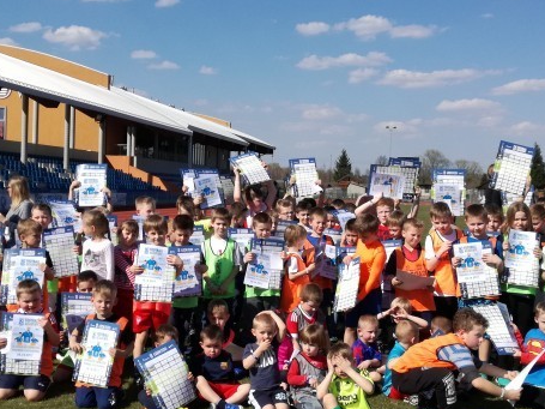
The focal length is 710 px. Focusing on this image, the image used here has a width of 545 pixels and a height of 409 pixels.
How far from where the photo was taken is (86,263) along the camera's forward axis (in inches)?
291

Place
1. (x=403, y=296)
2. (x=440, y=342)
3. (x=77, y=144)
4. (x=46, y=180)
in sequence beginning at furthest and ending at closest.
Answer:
1. (x=77, y=144)
2. (x=46, y=180)
3. (x=403, y=296)
4. (x=440, y=342)

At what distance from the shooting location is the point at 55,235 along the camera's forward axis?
24.2 feet

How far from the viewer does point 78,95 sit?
98.7 ft

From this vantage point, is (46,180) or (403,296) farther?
(46,180)

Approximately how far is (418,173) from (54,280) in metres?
4.77

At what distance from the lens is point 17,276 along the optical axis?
277 inches

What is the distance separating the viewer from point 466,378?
6069mm

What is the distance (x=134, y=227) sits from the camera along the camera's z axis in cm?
785

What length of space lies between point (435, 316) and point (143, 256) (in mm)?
3111

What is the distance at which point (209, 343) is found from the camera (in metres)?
6.62

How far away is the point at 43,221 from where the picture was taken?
779 centimetres

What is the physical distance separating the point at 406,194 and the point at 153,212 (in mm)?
3365

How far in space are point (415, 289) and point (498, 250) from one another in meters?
1.15

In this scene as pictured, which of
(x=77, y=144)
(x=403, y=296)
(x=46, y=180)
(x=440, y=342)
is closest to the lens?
(x=440, y=342)

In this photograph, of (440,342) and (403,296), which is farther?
(403,296)

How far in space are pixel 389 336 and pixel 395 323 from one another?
979 millimetres

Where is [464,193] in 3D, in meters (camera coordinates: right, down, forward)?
(2.43, -0.14, 8.91)

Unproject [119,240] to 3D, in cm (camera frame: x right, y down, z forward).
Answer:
(-176, 41, 818)

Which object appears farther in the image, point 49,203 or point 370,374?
point 49,203

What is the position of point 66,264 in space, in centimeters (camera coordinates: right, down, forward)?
(-213, 62, 741)

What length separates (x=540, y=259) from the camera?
24.3 feet

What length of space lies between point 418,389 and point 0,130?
38653 mm
